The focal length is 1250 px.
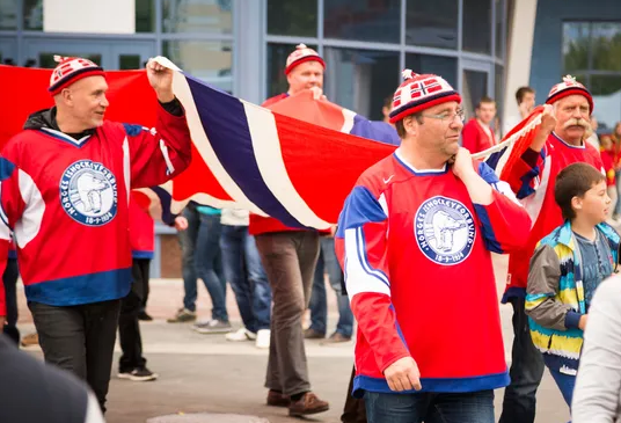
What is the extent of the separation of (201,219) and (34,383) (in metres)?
10.8

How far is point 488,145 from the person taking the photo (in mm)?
16820

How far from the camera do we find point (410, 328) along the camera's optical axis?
5037 millimetres

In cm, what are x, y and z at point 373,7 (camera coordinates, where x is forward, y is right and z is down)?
(1928, 97, -313)

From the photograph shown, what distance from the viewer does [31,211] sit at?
6.49m

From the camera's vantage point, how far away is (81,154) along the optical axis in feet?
21.5

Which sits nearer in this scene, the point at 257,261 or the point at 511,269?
the point at 511,269

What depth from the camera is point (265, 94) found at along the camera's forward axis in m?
17.4

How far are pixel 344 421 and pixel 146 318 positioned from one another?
5.97m

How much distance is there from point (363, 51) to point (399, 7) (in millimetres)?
1133

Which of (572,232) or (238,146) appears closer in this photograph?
(572,232)

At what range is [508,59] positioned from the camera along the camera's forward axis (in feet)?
90.0

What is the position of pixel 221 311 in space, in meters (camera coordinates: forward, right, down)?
(12.74, -0.90, 1.01)

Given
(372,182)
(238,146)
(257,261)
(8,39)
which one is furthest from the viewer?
(8,39)

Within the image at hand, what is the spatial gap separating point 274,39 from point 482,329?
1288 cm

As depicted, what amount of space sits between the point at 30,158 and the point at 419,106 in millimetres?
2303

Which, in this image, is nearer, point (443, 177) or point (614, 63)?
point (443, 177)

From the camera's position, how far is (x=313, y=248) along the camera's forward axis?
8788 millimetres

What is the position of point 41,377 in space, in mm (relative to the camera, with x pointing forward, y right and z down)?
(2314, -498, 306)

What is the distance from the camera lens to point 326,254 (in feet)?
39.9

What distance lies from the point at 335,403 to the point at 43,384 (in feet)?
22.6

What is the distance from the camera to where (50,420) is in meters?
2.29

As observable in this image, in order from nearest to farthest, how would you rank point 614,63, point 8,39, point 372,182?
point 372,182
point 8,39
point 614,63
